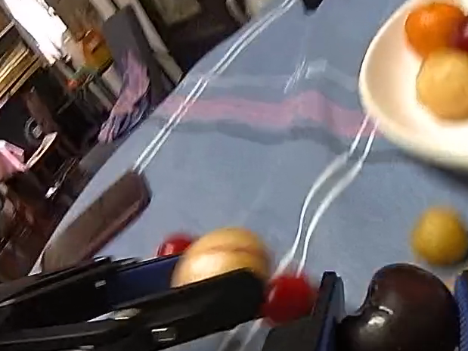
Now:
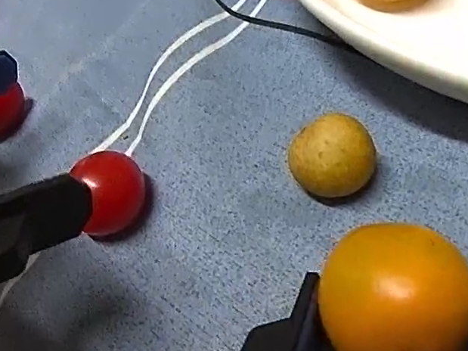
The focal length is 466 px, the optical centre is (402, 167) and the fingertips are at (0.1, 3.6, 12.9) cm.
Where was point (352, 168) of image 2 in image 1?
[452, 240]
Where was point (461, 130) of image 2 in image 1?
out of view
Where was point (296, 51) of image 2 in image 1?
[404, 169]
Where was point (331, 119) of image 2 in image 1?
[432, 211]
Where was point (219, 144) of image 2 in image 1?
[362, 246]
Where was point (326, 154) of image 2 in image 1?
[433, 235]
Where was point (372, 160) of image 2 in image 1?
[467, 232]
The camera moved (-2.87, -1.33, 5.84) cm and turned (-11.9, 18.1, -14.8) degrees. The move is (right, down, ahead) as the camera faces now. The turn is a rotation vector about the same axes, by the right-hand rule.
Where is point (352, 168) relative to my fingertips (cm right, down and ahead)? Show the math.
Match in image 1: (452, 240)
Lens distortion: small
With the camera's turn undone = (452, 240) rotated by (11.9, -18.1, 14.8) degrees = (297, 134)
Parallax in x = 297 − 352 = -55 px
Pixels from centre = 297 − 402 = -105 px
Depth = (focal length × move right − pixels from centre × move ahead) ÷ parallax = (466 × (-2.87) − (-105) × 5.84) ÷ (-55) = (-1337.42 − (-613.2)) ÷ (-55) = -724.22 ÷ (-55) = 13.2 cm
Right of the camera = (x − centre x) × depth ÷ focal length = (352 − 402) × 13.2 ÷ 466 = -1.4 cm
Down from the camera = (y − centre y) × depth ÷ focal length = (168 − 167) × 13.2 ÷ 466 = 0.0 cm
Offset = (right, down, depth) − fingertips = (-1.4, 0.0, 13.2) − (0.1, 3.6, 12.9) = (-1.5, -3.6, 0.3) cm
Would closing now pinch that exact spot? no
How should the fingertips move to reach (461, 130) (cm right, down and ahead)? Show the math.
Match in image 1: out of view, so can't triangulate
Depth ≈ 15.6 cm
Right of the camera = (x − centre x) × depth ÷ focal length = (461 − 402) × 15.6 ÷ 466 = 2.0 cm
Down from the camera = (y − centre y) × depth ÷ focal length = (130 − 167) × 15.6 ÷ 466 = -1.2 cm
Offset = (right, down, depth) − fingertips = (2.0, -1.2, 15.6) − (0.1, 3.6, 12.9) = (1.9, -4.8, 2.7) cm
Would closing now pinch that exact spot? no
